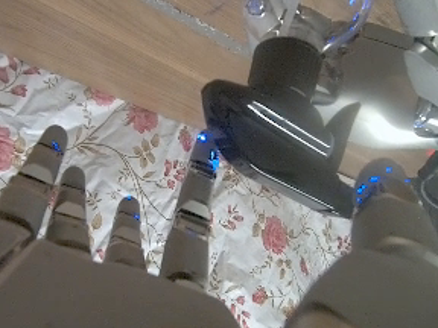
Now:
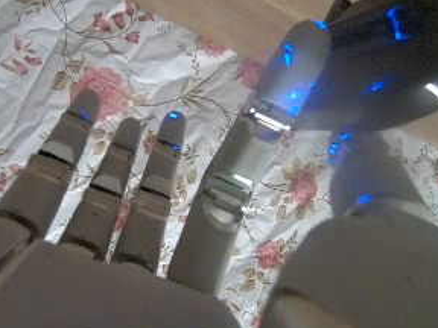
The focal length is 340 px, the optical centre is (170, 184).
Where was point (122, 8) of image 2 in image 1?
[5, 63]
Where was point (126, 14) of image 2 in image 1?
[10, 68]
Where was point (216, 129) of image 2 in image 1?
[115, 173]
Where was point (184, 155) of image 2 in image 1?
[88, 201]
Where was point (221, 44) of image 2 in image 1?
[109, 94]
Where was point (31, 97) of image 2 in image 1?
out of view
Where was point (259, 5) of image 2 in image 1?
[140, 57]
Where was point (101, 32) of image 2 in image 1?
out of view
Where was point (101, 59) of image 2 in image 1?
out of view
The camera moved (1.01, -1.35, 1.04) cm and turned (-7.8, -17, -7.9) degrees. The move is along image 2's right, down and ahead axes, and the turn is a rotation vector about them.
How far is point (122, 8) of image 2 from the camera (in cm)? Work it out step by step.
Same point in image 1: (5, 63)
Lens distortion: small, but non-square pixels can throw off triangulation
Depth ≈ 51.8 cm
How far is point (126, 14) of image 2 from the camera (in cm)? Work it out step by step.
Same point in image 1: (10, 68)
Lens distortion: small, but non-square pixels can throw off triangulation
Depth ≈ 52.1 cm
